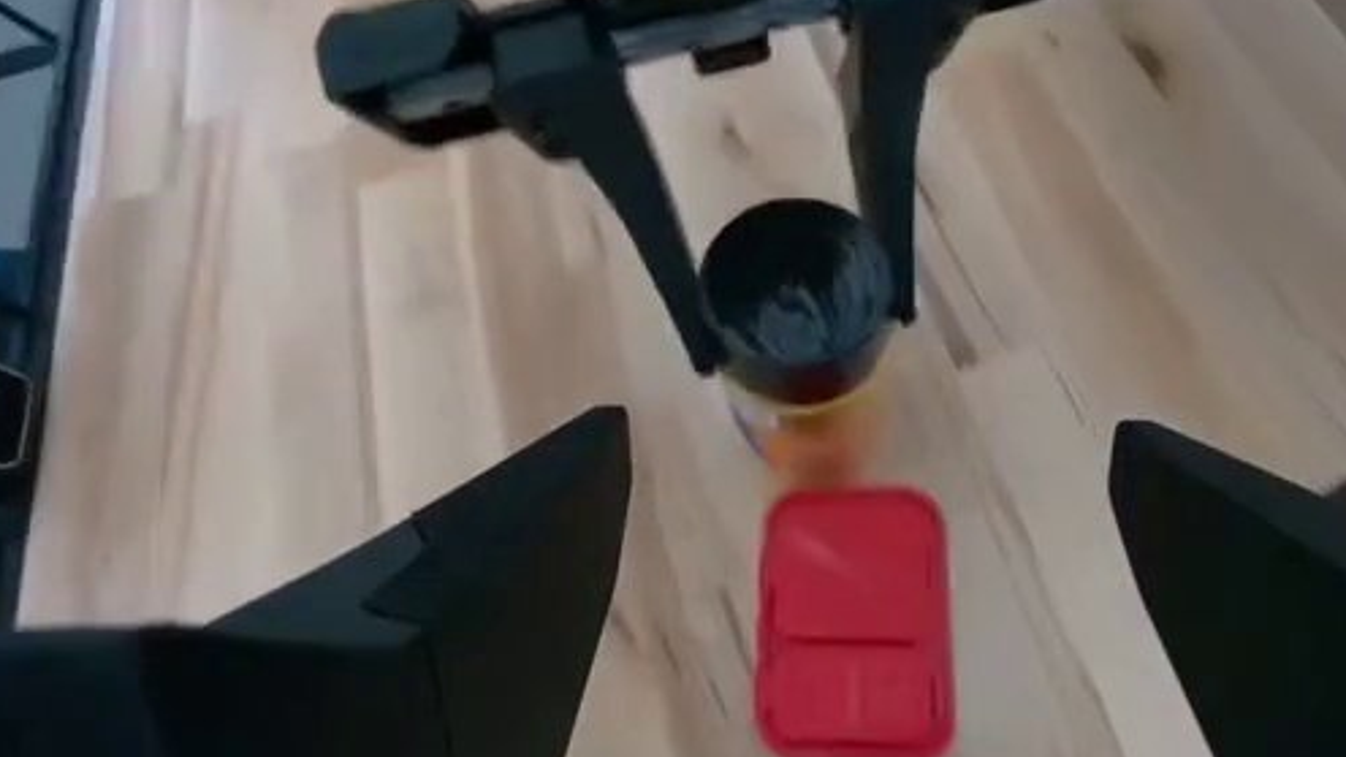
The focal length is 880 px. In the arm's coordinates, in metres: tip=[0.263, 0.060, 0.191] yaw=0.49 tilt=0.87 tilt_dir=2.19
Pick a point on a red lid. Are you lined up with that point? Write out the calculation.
Red lid: at (853, 676)
Going straight down, the gripper lands at: (911, 619)
Offset right in the picture ≈ -0.014 m
Offset up in the picture ≈ -0.014 m
Picture right, in the arm's axes = (cos(yaw), sin(yaw)) = (cos(0.49), sin(0.49)) = (0.882, 0.471)
Picture up, in the arm's axes = (-sin(yaw), cos(yaw)) = (-0.471, 0.882)
Move = offset right · picture right + offset up · picture up = -0.014 · (0.882, 0.471) + (-0.014) · (-0.471, 0.882) = (-0.006, -0.019) m
New position = tip + move = (0.263, 0.060) + (-0.006, -0.019) = (0.257, 0.041) m
Distance to move = √((-0.006)² + (-0.019)²) = 0.01992 m
Lined up (within 0.02 m)? 0.01992 < 0.02, so yes
